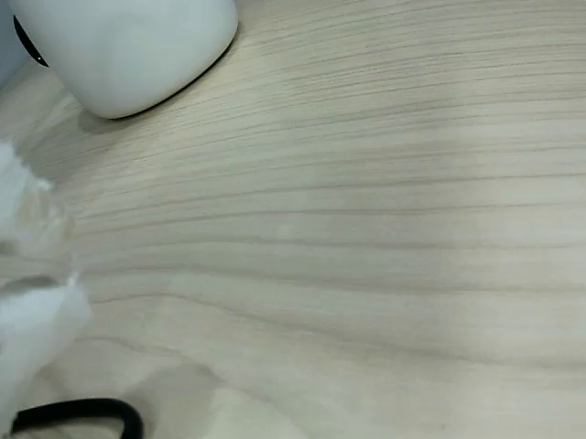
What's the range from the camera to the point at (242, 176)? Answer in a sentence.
The distance from the camera to the point at (242, 176) is 0.130 m.

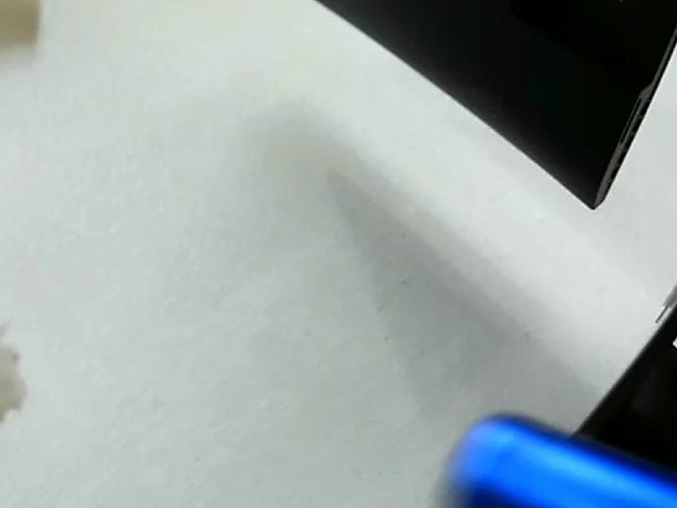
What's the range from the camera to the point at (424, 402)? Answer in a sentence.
The distance from the camera to the point at (424, 402) is 0.342 m.

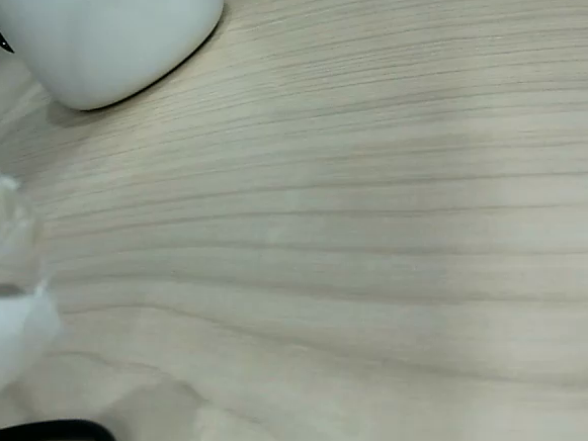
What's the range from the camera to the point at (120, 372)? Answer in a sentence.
The distance from the camera to the point at (120, 372) is 0.108 m.

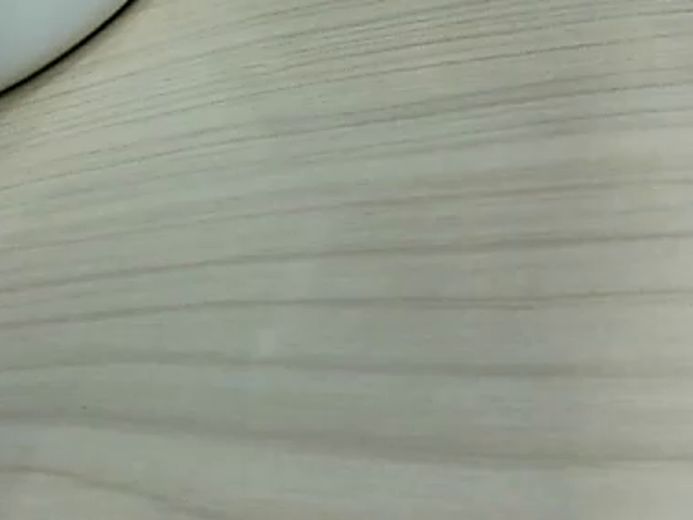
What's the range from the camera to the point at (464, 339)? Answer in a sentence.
The distance from the camera to the point at (464, 339) is 0.100 m.

